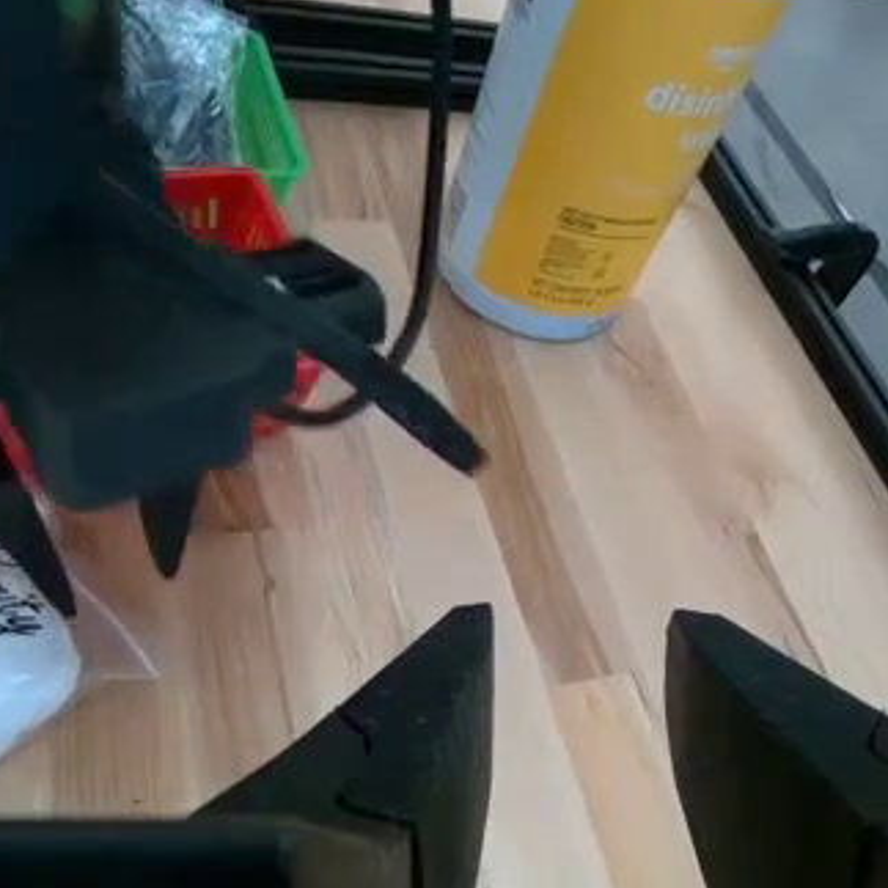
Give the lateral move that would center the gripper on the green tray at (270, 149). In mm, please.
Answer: Looks like 115mm left.
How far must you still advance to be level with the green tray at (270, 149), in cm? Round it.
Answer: It's 34cm.
